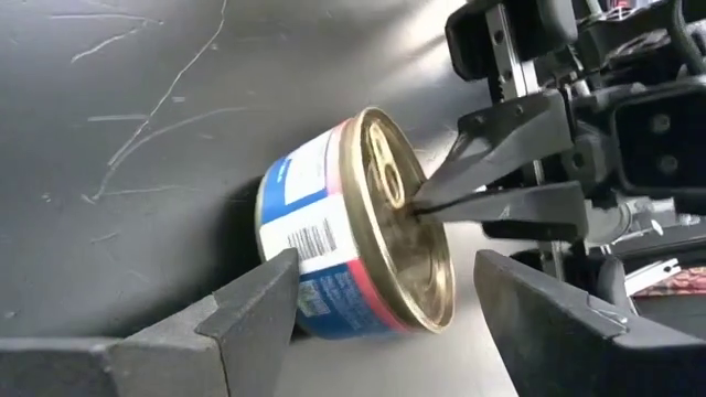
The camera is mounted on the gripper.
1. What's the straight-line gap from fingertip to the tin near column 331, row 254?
1.8 centimeters.
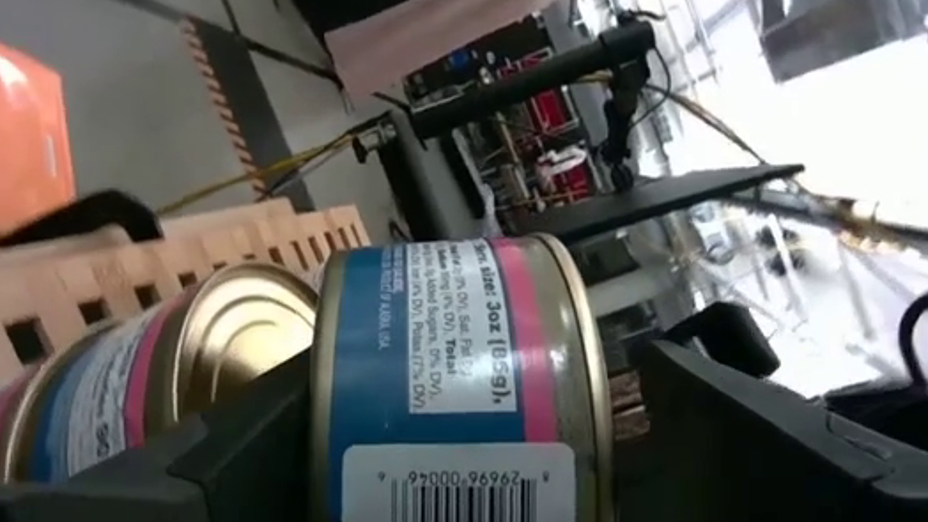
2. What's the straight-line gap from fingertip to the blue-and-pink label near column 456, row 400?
3.0 centimeters.
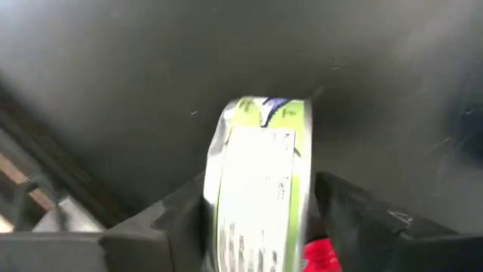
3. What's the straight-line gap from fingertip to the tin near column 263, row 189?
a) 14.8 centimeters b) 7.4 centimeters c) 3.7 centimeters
c
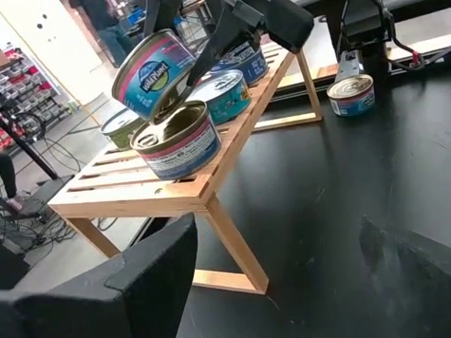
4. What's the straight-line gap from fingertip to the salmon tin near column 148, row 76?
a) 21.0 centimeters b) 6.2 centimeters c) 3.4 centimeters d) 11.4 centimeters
a
